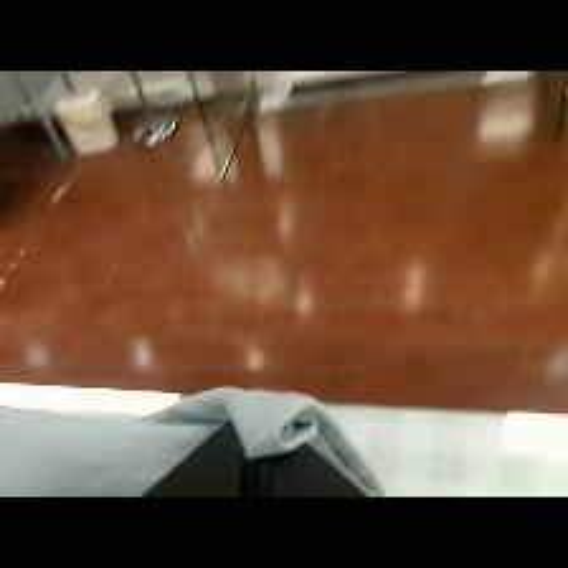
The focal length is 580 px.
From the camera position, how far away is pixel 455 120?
118.0 cm

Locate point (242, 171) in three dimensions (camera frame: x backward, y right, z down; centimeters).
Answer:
(-122.5, -0.9, -30.5)

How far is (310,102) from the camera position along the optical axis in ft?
4.452

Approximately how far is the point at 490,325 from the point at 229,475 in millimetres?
757

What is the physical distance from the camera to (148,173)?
4.282 ft

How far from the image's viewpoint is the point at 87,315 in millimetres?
1018

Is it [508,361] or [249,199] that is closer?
[508,361]

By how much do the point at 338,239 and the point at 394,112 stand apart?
41.6 cm

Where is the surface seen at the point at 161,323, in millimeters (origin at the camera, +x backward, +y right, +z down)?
(-967, -143, 13)

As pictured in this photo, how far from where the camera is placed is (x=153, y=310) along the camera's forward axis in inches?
39.05

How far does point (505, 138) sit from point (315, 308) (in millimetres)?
537

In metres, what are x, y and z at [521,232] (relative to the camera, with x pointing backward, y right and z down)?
(-0.929, 0.438, -0.133)

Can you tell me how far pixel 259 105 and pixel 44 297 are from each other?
0.702 meters

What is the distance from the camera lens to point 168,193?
1228 millimetres

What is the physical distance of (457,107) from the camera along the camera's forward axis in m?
1.208

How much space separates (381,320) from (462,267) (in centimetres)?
16.2

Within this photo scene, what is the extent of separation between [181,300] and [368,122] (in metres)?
0.592

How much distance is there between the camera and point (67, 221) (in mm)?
1246

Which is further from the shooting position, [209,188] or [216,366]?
[209,188]

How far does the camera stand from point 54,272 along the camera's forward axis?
1.127 m

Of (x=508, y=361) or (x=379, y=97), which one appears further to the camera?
(x=379, y=97)
